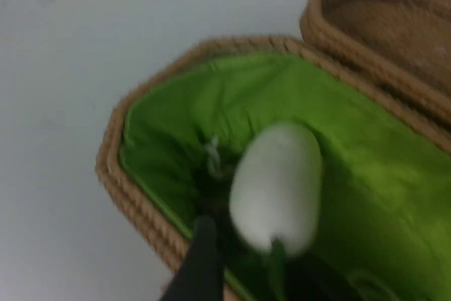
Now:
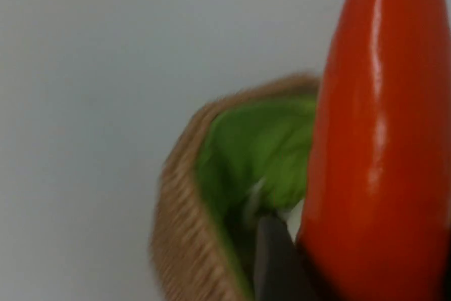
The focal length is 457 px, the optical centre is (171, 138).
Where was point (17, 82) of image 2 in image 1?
out of view
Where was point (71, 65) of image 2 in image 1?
[17, 91]
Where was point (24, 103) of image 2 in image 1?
out of view
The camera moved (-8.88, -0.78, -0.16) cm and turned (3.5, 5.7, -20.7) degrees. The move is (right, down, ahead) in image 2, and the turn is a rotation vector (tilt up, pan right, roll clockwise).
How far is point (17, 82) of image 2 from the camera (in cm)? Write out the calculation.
Match in image 1: out of view, so can't triangulate
Depth ≈ 48.7 cm
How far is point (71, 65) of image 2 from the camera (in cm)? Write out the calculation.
Match in image 1: (17, 91)
Lens distortion: small
With the camera's turn undone = (17, 91) rotated by (-3.5, -5.7, 20.7) degrees = (-10, 56)
Parallax in x = -10 - 71 = -81 px
Pixels from centre = -10 - 171 = -181 px
Depth = (focal length × move right - pixels from centre × move ahead) / parallax = (457 × (-8.88) - (-181) × (-0.16)) / (-81) = (-4058.16 - 28.96) / (-81) = -4087.12 / (-81) = 50.5 cm
